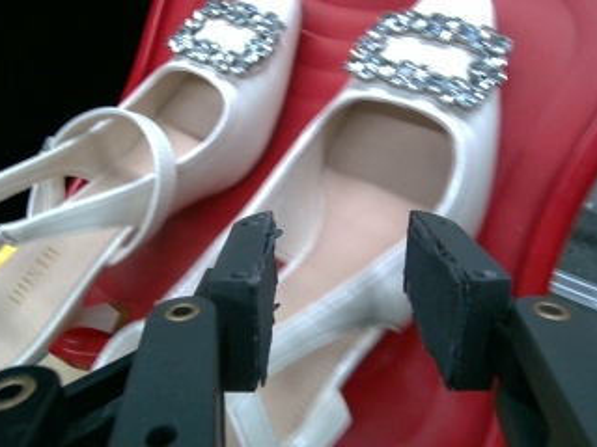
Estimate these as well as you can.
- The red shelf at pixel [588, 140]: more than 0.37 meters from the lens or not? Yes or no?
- no
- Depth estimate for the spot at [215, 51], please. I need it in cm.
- 19.3 centimeters
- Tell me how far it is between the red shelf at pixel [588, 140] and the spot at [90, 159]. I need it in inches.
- 8.9 inches
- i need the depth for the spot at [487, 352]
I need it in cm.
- 7.4 centimeters
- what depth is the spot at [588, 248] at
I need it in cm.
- 129.2 centimeters
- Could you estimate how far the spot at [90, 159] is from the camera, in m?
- 0.209 meters
